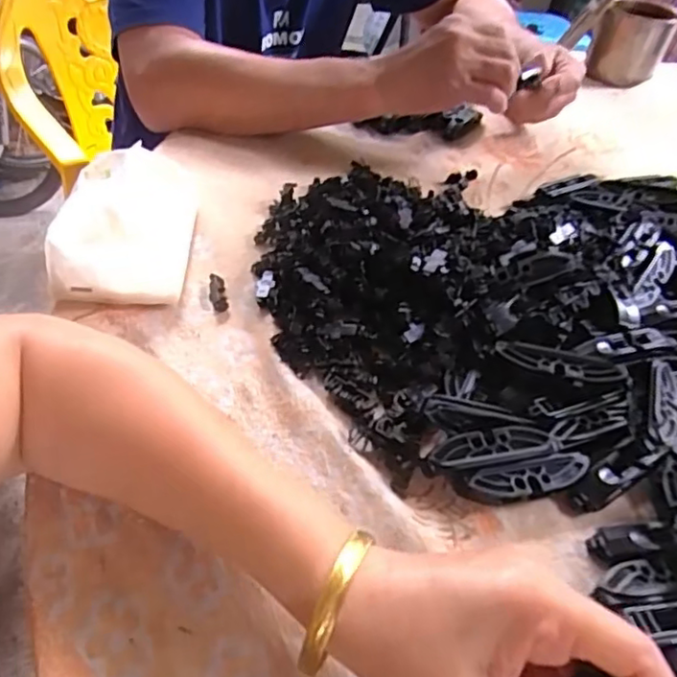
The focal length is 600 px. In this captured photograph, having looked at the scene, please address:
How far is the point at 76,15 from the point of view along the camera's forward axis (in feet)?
3.313

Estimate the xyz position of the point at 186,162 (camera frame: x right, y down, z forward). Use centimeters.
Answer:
(-14.4, -16.6, 53.7)

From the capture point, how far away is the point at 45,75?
152.3cm

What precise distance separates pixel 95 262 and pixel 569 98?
0.511 m

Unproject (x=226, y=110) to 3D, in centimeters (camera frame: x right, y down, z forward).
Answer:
(-11.1, -22.6, 56.7)

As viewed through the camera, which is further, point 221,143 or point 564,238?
point 221,143

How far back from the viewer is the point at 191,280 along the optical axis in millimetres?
435

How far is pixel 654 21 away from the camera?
77.8cm

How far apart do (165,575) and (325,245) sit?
239 millimetres

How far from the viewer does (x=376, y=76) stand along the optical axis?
56.0 cm

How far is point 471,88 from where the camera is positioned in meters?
0.549

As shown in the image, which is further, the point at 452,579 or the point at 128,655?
the point at 128,655

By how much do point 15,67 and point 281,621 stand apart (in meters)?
1.023

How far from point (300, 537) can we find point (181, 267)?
0.252 meters

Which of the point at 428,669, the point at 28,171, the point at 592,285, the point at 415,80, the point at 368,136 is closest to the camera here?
the point at 428,669

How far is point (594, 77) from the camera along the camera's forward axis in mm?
826

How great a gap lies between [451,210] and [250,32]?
0.461 metres

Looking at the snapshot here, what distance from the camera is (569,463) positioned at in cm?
37.0

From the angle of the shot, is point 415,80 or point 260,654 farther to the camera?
point 415,80

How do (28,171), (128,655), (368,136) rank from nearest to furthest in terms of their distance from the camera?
1. (128,655)
2. (368,136)
3. (28,171)

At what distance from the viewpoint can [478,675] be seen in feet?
0.718

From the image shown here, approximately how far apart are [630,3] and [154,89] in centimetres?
63.3

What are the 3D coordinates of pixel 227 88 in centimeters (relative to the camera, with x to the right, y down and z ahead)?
(-10.7, -24.0, 54.9)
